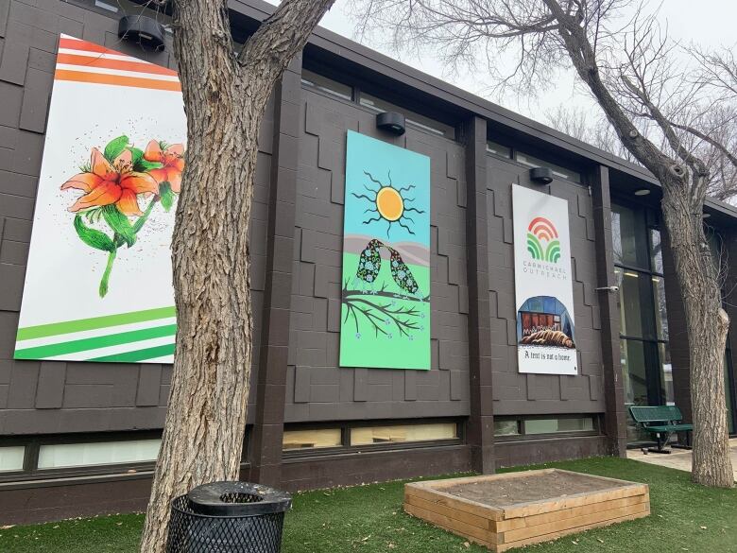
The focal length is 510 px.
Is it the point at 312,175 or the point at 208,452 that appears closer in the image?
the point at 208,452

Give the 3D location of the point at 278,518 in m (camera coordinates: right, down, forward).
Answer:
(-0.41, 1.10, 2.34)

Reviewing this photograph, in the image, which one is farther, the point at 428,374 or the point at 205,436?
the point at 428,374

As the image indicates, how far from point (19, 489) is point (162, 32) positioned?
187 inches

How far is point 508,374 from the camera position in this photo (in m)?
8.05

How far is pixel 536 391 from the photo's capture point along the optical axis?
8352mm

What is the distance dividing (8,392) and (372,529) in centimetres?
336

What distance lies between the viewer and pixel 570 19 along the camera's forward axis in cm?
768

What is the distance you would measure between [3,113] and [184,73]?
2.64 metres

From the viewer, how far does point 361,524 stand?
463cm

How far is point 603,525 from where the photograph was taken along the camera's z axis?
4676 mm

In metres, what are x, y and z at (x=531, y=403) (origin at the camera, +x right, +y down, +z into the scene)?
(2.63, 2.04, 8.26)

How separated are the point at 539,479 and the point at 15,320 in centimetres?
549

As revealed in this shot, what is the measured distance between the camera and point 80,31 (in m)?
5.23

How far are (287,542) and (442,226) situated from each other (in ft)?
16.5

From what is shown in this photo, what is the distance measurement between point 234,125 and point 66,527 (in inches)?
143

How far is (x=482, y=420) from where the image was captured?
24.3ft

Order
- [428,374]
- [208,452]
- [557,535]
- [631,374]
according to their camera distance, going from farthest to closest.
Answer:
[631,374] > [428,374] > [557,535] > [208,452]

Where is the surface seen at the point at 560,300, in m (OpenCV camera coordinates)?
(3.40, 0.42, 9.06)

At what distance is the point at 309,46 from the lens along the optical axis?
6.74 metres

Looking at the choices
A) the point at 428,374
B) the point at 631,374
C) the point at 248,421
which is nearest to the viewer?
the point at 248,421

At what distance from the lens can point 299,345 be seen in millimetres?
6117
